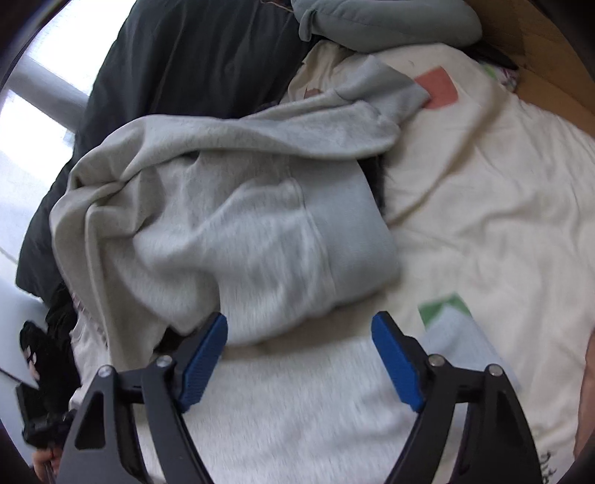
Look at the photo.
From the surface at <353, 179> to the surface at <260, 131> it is 8.6 centimetres.
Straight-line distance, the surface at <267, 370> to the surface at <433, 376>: 18.5 centimetres.
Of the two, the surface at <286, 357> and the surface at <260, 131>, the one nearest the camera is the surface at <260, 131>.
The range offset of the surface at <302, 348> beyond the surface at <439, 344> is 7.8 centimetres.
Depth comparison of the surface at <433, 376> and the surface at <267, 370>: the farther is the surface at <267, 370>.
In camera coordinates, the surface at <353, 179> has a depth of 16.8 centimetres.
